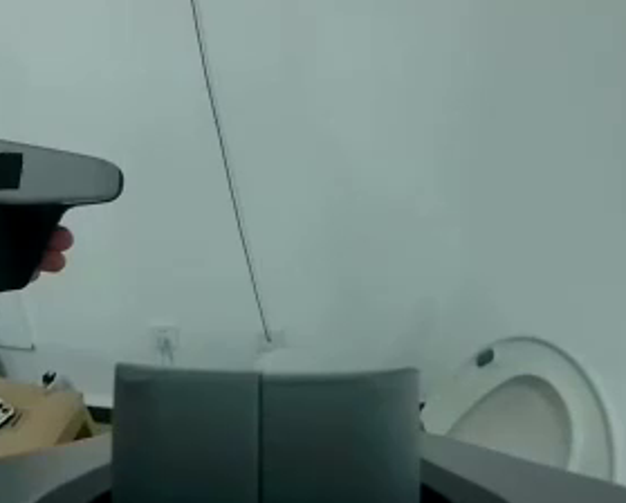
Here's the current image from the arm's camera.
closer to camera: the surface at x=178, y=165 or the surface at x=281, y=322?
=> The surface at x=178, y=165
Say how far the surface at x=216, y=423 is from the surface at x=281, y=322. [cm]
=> 99.7 cm
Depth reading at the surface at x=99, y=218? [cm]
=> 85.7 cm
